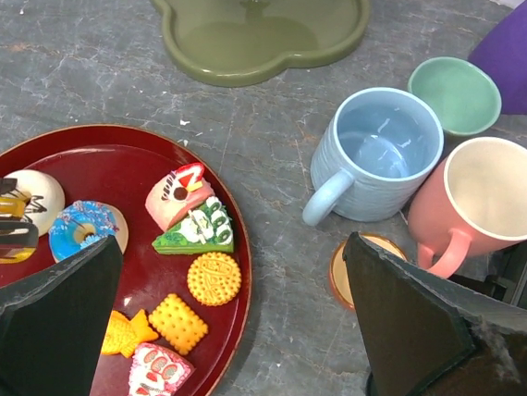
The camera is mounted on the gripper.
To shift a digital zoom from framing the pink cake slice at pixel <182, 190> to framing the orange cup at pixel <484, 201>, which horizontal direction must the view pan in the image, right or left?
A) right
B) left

A) right

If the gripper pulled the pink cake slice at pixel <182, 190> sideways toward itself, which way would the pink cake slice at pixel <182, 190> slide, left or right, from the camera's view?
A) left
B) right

B) right

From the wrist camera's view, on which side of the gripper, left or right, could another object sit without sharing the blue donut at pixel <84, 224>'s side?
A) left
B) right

B) right

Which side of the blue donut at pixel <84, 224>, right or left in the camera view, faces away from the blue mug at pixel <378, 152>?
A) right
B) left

B) left

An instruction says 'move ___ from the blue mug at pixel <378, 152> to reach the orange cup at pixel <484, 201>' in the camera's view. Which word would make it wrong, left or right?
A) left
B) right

A) left

